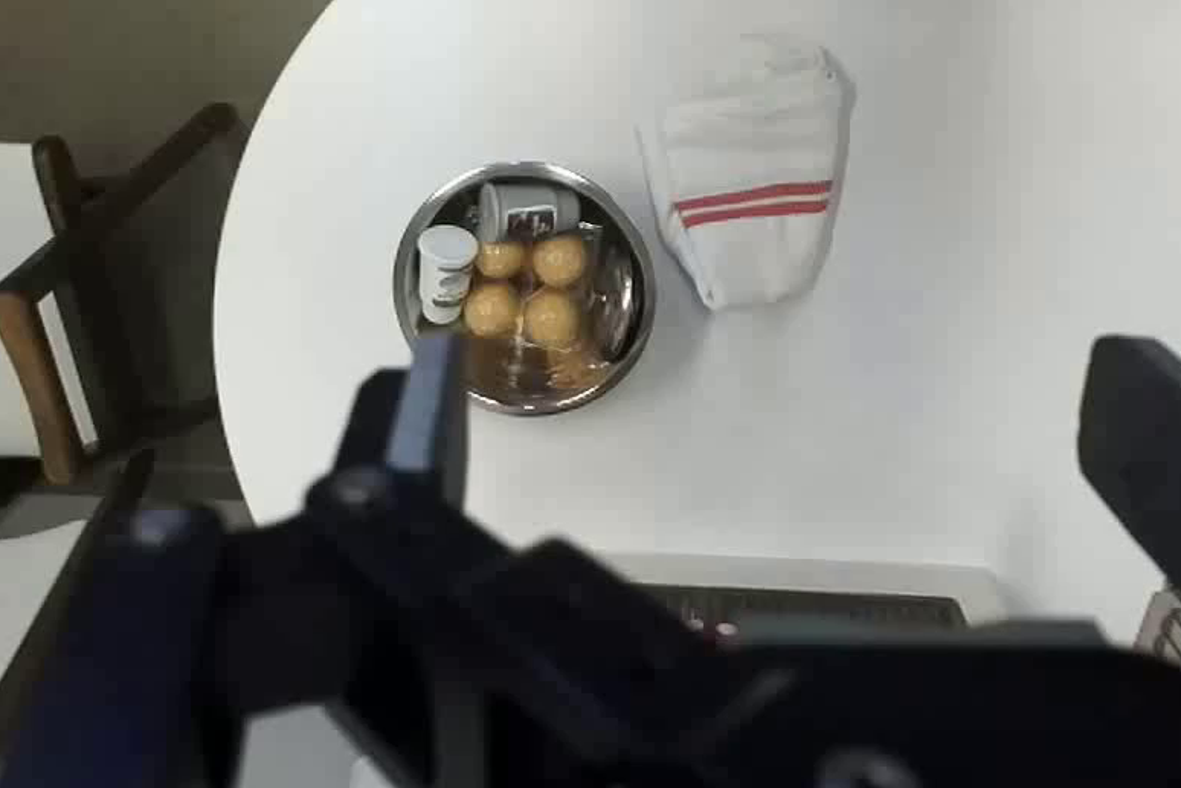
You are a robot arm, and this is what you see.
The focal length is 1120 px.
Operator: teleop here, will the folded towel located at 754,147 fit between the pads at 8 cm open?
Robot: no
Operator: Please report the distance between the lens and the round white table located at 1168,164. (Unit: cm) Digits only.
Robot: 89.9
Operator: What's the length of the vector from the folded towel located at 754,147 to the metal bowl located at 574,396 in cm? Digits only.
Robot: 24.6
